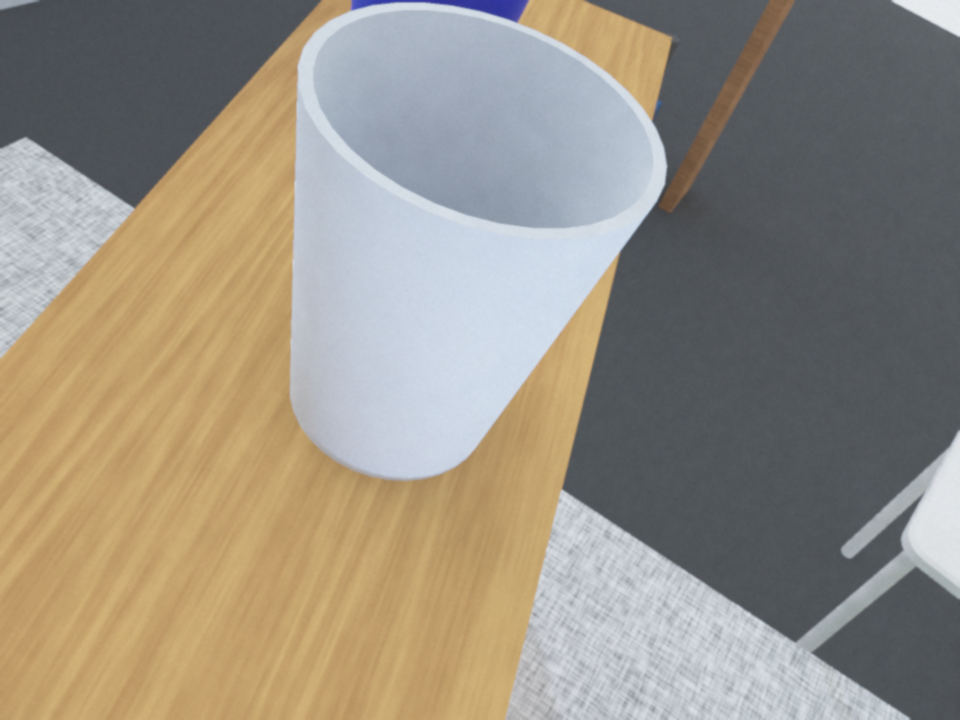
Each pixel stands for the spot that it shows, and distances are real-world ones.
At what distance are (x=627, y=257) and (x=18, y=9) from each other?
1.698m

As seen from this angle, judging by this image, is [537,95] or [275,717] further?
[537,95]

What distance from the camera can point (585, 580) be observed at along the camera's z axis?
83.8 cm

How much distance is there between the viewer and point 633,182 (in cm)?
21.9

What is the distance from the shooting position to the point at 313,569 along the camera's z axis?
0.774 feet

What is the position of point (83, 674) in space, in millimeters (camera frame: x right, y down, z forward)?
(-84, 67, 205)

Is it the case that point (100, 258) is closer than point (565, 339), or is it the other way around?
point (100, 258)

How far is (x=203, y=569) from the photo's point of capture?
0.228 metres

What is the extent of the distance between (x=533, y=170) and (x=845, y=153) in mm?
3292

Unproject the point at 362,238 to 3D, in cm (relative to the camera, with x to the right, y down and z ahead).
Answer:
(-2.3, -2.4, 19.2)

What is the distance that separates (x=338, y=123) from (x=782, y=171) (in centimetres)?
302.9

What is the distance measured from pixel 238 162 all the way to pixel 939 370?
2611 mm

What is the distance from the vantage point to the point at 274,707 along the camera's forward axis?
0.693 ft

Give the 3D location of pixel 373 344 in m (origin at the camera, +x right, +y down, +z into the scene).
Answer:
(-0.024, -0.003, 0.214)

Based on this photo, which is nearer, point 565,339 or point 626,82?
point 565,339

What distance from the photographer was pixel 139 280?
28.1cm

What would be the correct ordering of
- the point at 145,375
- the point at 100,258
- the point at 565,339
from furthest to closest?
the point at 565,339 → the point at 100,258 → the point at 145,375

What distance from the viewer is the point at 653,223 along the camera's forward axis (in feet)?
8.703

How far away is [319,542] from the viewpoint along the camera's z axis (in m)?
0.241

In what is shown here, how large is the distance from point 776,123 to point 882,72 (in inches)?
33.51

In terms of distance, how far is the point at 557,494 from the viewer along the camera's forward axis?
10.73 inches

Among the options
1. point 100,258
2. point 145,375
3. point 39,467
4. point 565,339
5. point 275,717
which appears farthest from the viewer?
point 565,339

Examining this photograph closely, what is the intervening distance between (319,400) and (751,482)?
1.989 metres
